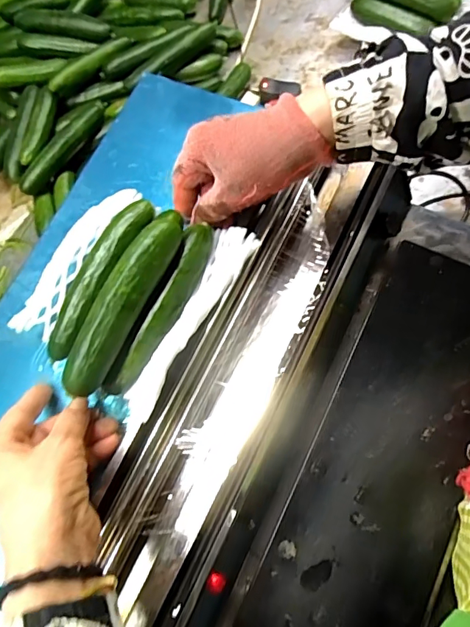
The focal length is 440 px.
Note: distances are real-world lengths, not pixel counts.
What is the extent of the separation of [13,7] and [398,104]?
691mm

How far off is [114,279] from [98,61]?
461 millimetres

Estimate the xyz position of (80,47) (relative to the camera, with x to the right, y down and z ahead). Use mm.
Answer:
(-231, -398, 659)

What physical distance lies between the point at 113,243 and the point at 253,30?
50.9 cm

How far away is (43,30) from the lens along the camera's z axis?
2.137ft

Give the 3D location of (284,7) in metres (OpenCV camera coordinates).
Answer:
(0.075, -0.472, 0.678)

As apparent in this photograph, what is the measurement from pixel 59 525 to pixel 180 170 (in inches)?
10.07

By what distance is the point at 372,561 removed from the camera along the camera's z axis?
1.123 ft

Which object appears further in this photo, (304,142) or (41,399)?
(41,399)

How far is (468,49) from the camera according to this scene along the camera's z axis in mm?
256

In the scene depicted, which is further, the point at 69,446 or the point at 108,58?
the point at 108,58

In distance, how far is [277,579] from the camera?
34.2cm

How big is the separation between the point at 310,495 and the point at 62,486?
198 mm

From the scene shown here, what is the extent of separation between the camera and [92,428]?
340mm

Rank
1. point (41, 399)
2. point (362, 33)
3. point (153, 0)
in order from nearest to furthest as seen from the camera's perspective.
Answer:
point (41, 399) → point (362, 33) → point (153, 0)

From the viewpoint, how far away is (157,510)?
1.074 ft

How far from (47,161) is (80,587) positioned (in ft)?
1.698

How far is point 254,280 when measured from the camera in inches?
15.42

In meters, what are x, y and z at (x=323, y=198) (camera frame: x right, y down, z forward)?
(0.083, -0.107, 0.412)

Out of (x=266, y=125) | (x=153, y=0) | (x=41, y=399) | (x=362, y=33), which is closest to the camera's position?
(x=266, y=125)

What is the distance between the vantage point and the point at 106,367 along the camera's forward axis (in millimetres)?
312

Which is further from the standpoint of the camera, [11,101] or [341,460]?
[11,101]

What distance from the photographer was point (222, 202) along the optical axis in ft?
1.076
